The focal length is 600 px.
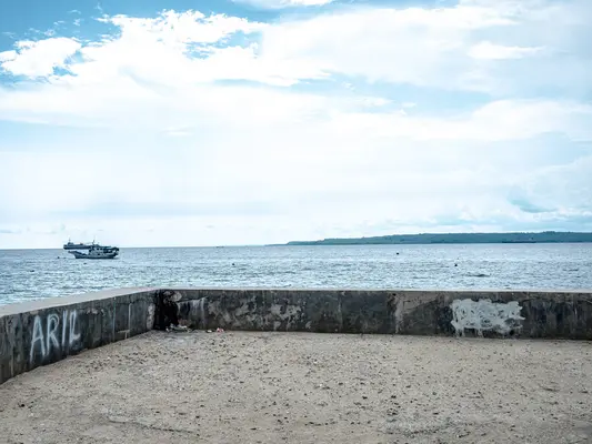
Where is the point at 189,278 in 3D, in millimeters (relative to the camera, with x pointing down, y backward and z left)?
(5959, -63760, 11311)

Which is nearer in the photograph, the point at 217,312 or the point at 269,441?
the point at 269,441

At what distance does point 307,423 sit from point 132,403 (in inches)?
57.6

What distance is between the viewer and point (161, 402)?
4890 millimetres

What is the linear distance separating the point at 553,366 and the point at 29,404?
4858 mm

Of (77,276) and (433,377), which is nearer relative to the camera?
(433,377)

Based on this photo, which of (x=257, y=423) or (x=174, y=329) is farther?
(x=174, y=329)

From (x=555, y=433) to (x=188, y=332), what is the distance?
517cm

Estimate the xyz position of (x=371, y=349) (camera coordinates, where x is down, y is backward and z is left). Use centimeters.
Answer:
(146, -695, -87)

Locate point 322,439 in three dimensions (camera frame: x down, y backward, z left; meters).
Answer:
(1.48, -4.11, -0.18)

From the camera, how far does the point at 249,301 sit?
8294 mm

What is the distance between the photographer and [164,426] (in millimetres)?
4310

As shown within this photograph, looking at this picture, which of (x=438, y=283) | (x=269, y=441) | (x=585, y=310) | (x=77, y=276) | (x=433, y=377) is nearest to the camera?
(x=269, y=441)

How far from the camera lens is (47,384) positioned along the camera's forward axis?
532 centimetres

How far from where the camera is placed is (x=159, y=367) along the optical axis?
19.9ft

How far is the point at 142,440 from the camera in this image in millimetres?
4043

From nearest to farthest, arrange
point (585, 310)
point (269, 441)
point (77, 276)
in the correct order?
point (269, 441), point (585, 310), point (77, 276)

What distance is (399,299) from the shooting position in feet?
25.9

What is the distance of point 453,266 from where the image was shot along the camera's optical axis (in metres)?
78.8

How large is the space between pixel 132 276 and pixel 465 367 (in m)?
64.7

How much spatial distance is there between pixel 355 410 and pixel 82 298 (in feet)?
13.1

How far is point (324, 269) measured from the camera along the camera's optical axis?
7677cm

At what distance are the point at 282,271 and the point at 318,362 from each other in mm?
66850
